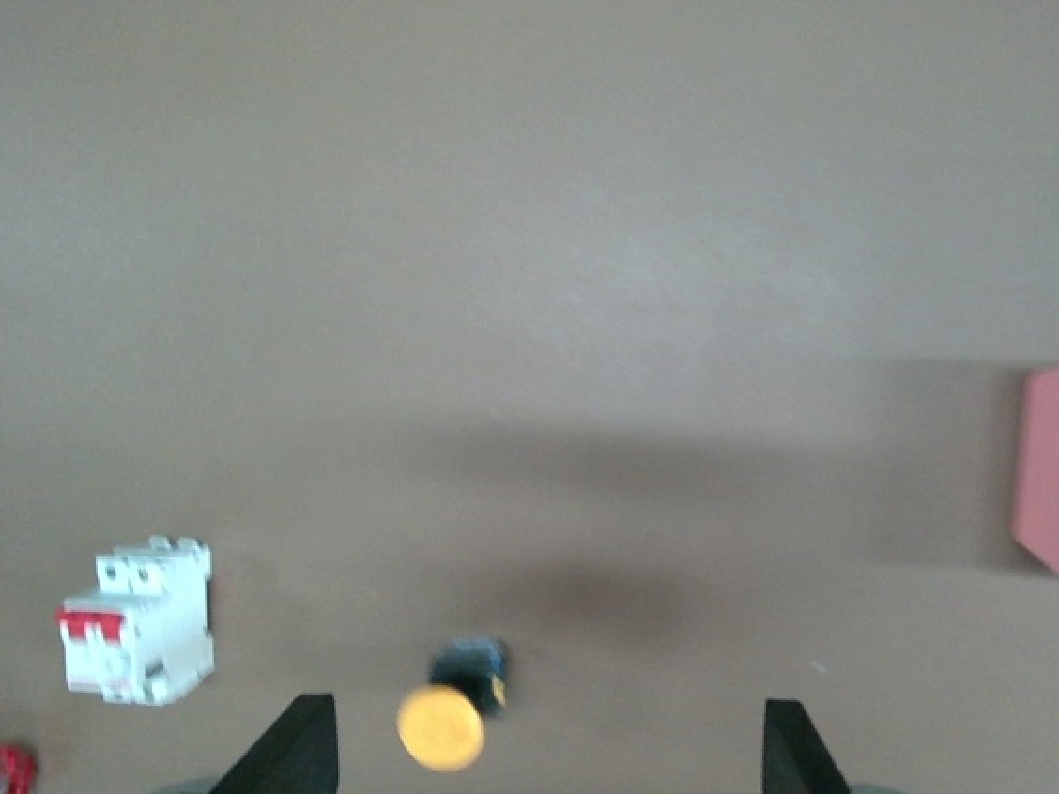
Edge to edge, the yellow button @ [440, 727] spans 3.8cm.
